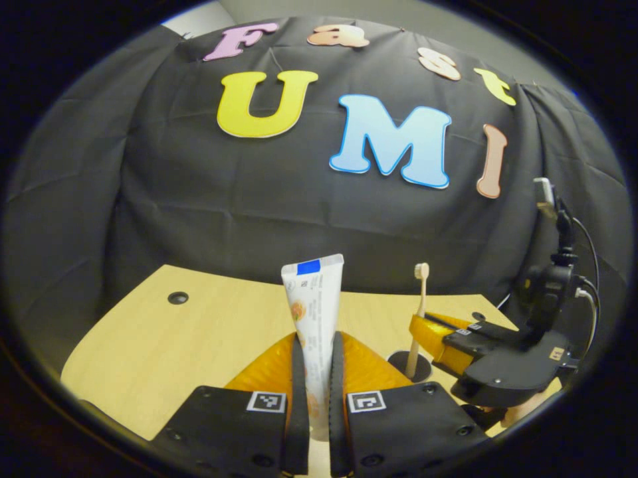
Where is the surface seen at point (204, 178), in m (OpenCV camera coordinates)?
(-0.413, -0.251, 0.664)

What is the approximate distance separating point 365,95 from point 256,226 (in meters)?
0.70

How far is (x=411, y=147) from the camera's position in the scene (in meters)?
0.67

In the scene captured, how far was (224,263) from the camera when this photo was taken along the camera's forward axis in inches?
29.16

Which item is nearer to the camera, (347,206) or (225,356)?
(225,356)

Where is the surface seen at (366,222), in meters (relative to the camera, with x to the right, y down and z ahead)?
(0.164, -0.064, 0.719)

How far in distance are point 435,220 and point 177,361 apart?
893mm

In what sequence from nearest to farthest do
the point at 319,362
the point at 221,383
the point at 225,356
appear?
1. the point at 319,362
2. the point at 221,383
3. the point at 225,356

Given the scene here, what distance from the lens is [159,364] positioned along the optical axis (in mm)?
233

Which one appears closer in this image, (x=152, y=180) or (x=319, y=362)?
(x=319, y=362)

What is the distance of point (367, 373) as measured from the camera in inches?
3.20

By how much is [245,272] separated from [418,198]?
0.71m

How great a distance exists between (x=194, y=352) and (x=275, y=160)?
664 mm

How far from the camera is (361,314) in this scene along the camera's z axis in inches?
21.39

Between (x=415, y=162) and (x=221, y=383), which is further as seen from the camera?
(x=415, y=162)

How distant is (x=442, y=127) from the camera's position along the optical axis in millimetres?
633

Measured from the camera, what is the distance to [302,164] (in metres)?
0.68

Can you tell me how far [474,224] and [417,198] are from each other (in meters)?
0.30

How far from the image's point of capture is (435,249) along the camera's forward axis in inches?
29.11

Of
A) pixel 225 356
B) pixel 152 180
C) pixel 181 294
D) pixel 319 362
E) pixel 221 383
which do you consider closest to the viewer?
pixel 319 362

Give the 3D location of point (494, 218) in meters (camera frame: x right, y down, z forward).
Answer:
(0.775, -0.110, 0.703)

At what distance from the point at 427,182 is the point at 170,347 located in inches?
36.76

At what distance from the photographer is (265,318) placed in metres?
0.46
